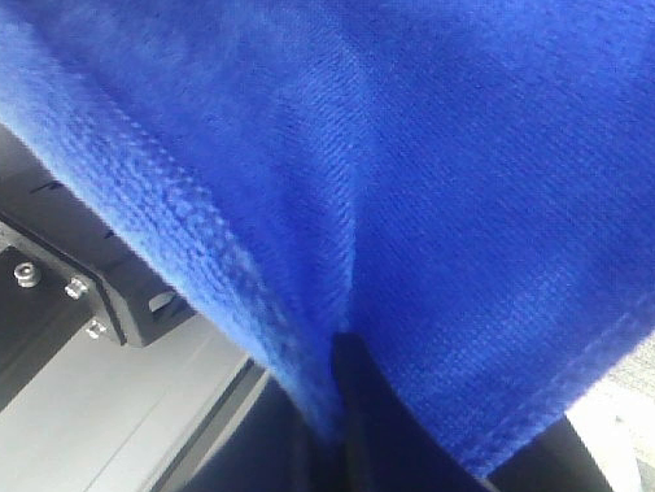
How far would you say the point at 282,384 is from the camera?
9.7 centimetres

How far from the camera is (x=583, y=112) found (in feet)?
0.384

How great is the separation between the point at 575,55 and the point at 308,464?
8.5 centimetres

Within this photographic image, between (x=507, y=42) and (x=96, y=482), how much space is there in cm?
30.1

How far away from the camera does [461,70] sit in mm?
126

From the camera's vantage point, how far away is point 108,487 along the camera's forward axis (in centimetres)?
33.2

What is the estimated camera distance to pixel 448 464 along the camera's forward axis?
0.078 m

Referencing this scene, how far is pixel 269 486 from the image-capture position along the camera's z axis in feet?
0.239

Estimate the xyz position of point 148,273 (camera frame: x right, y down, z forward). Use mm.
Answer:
(-76, 11, 275)

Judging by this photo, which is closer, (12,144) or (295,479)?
(295,479)

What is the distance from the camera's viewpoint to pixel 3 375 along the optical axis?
0.260 meters

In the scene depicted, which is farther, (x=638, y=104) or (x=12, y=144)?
(x=12, y=144)

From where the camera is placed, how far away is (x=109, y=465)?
33.8 cm

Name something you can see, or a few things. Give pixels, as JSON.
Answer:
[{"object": "towel", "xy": [423, 161]}]

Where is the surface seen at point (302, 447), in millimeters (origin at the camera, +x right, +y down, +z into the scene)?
(-3, 25, 82)

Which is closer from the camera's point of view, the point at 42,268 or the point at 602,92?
the point at 602,92

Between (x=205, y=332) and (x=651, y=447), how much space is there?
1372 millimetres
